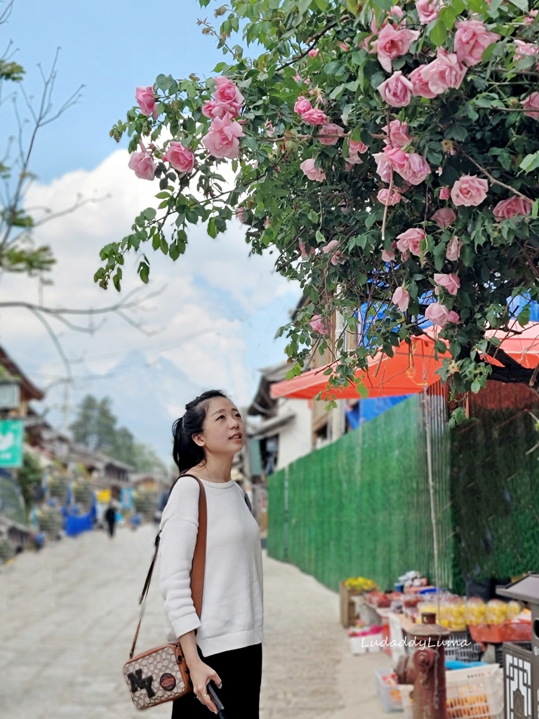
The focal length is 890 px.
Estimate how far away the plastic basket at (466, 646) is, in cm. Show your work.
Opposite edges: (444, 647), (482, 647)
Real span ≈ 26.7 cm
Span in the image = 482 − 444 = 38 px
Distance = focal length × real span ÷ span in the image = 890 × 26.7 ÷ 38 = 625.3 cm
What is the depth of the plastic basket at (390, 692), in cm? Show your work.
Opposite edges: (383, 668), (393, 711)
Real span ≈ 32.2 cm
Span in the image = √((393 − 383)² + (711 − 668)²) = 44 px
Distance = focal length × real span ÷ span in the image = 890 × 32.2 ÷ 44 = 651.3 cm
